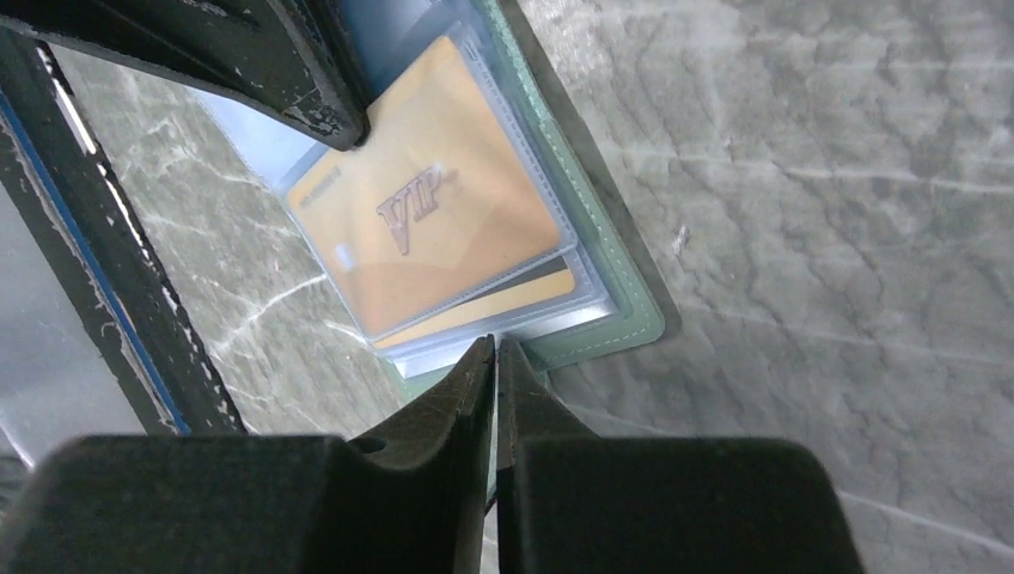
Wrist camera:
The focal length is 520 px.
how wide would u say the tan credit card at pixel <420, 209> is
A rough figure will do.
about 5 centimetres
